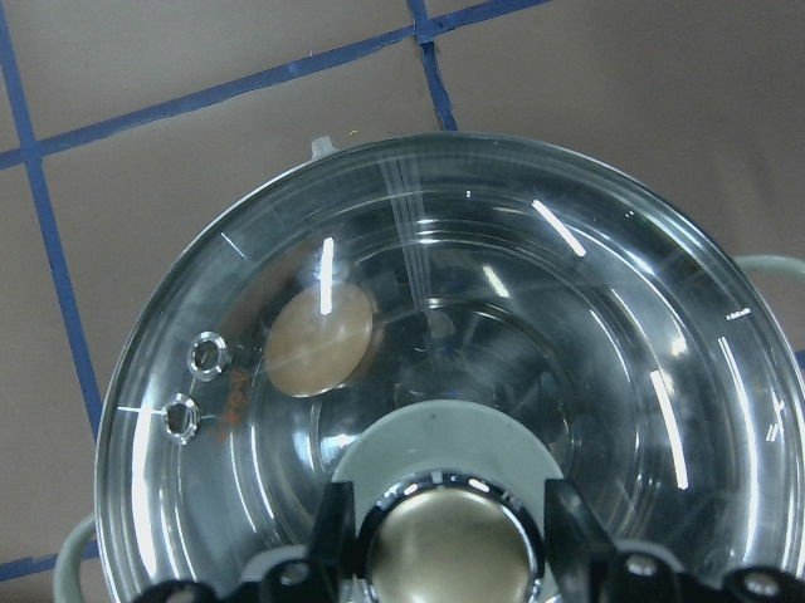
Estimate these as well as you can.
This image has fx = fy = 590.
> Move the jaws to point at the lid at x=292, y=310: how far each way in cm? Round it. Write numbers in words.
Left by six centimetres; up by four centimetres
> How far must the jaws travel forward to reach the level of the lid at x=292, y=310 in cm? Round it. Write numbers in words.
Eleven centimetres
